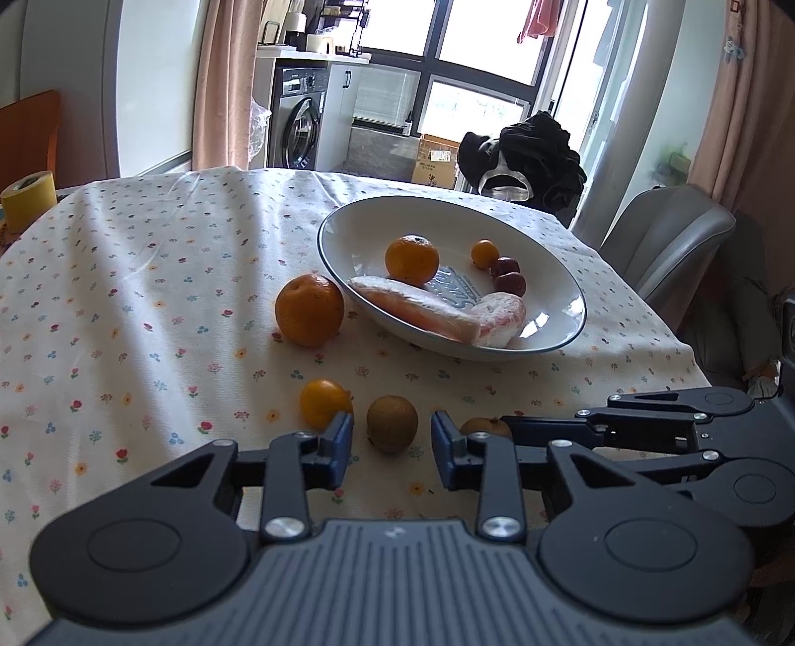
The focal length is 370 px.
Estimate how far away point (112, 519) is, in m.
0.048
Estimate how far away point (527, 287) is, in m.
0.301
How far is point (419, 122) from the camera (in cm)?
245.9
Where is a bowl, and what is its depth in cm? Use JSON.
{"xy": [348, 219], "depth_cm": 28.5}
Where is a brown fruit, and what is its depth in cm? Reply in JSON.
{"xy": [391, 423], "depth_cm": 16.9}
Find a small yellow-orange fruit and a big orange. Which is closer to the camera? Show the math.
Small yellow-orange fruit: at (324, 404), depth ≈ 17.0 cm
Big orange: at (309, 317), depth ≈ 20.2 cm
Compare the depths: 17.0 < 20.2
Closer to the camera: small yellow-orange fruit
